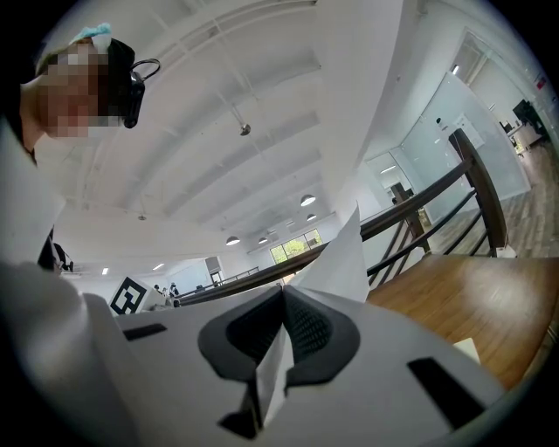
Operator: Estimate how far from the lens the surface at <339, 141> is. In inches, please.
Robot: Approximately 103.6 in.
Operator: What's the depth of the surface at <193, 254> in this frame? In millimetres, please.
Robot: It's 4485 mm away.
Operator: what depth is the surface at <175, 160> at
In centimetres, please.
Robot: 227.7 cm, roughly.
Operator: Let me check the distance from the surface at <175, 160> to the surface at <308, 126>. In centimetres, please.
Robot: Around 325.8 cm, point to point.
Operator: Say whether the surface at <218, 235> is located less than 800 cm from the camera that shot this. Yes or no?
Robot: Yes
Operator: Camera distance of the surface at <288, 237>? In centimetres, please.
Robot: 637.6 cm or so.
